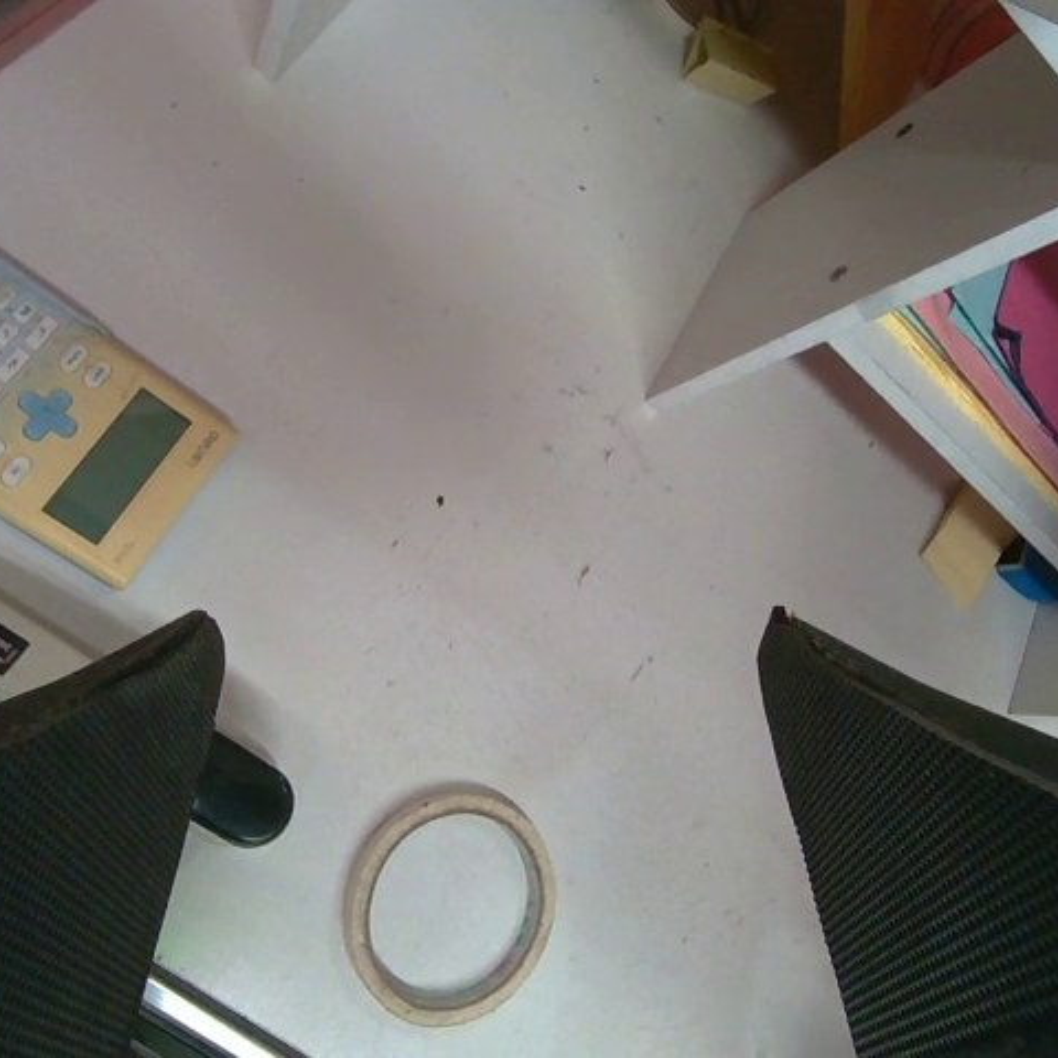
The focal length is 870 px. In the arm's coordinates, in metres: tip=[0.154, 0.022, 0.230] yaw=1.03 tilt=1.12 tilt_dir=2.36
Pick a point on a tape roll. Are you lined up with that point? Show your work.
Tape roll: pixel (433, 1008)
Spot straight below the gripper: (242, 668)
Gap right in the picture ≈ 0.082 m
Gap up in the picture ≈ -0.137 m
Picture right, in the arm's axes = (cos(yaw), sin(yaw)) = (cos(1.03), sin(1.03)) = (0.515, 0.857)
Picture up, in the arm's axes = (-sin(yaw), cos(yaw)) = (-0.857, 0.515)
Move = gap right * picture right + gap up * picture up = 0.082 * (0.515, 0.857) + (-0.137) * (-0.857, 0.515) = (0.160, 0.000) m
Goal = tip + move = (0.154, 0.022) + (0.160, 0.000) = (0.314, 0.022) m
Length of the move = sqrt(0.160^2 + 0.000^2) = 0.160 m
Lined up (within 0.02 m)? 0.160 >= 0.02, so no
